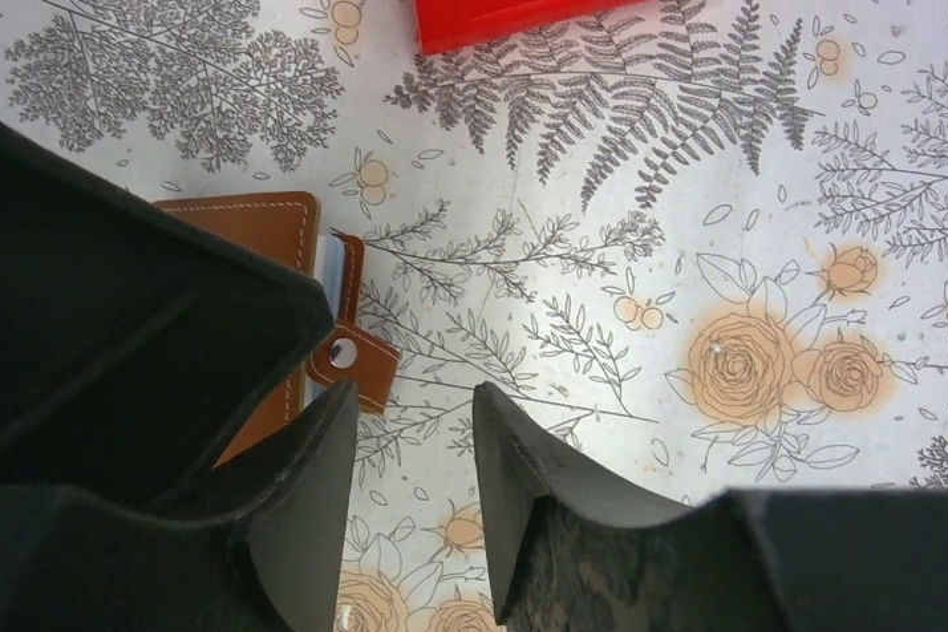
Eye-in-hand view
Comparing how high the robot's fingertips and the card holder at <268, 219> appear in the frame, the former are lower.
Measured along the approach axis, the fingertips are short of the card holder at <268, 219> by 4.3 centimeters.
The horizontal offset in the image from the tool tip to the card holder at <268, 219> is 4.1 centimeters left.
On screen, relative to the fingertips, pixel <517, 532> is lower.
